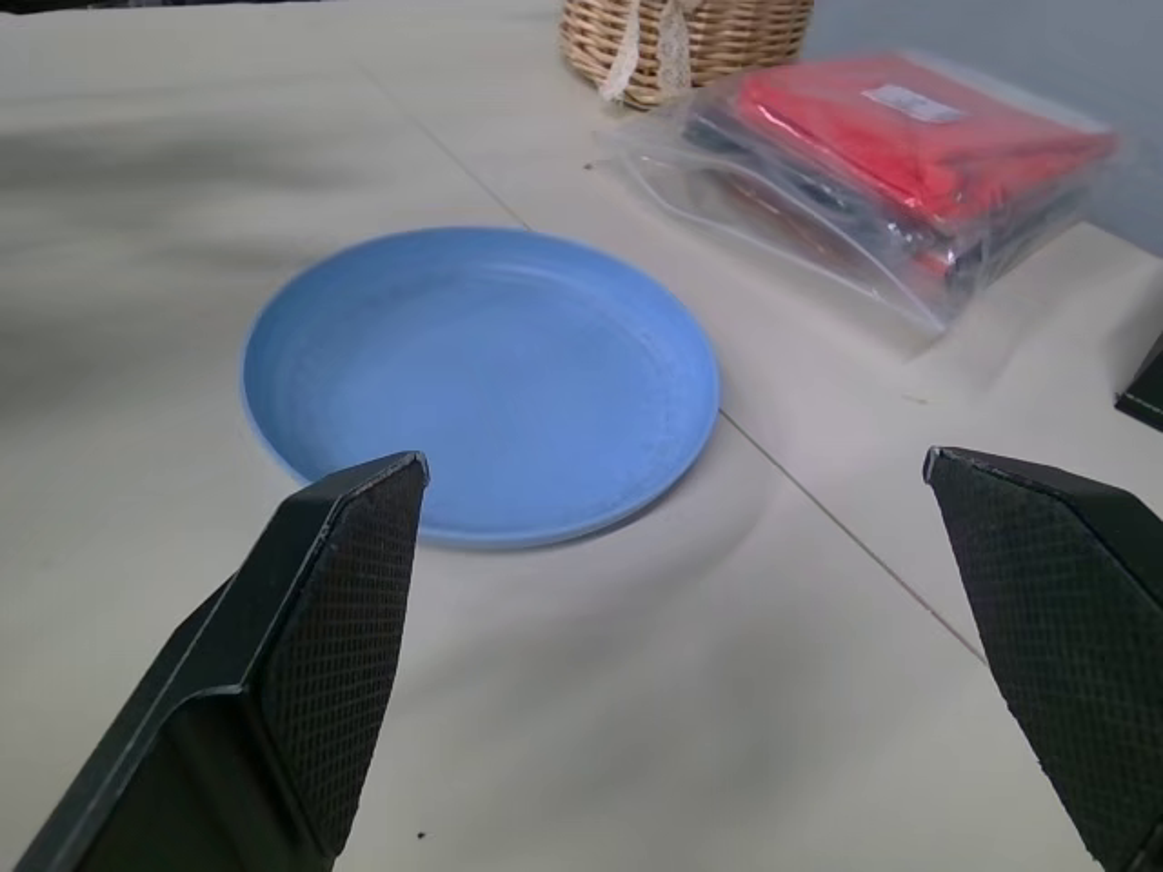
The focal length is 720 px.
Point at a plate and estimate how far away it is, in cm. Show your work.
Location: (480, 373)
Edges: (242, 387), (718, 387)
Size in pixels = 718 - 242 = 476 px
Actual size: about 19.3 cm
Depth = focal length * actual size / size in pixels = 720 * 19.3 / 476 = 29.2 cm
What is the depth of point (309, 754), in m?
0.07
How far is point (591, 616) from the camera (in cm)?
23.8
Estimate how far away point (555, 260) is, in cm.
36.7
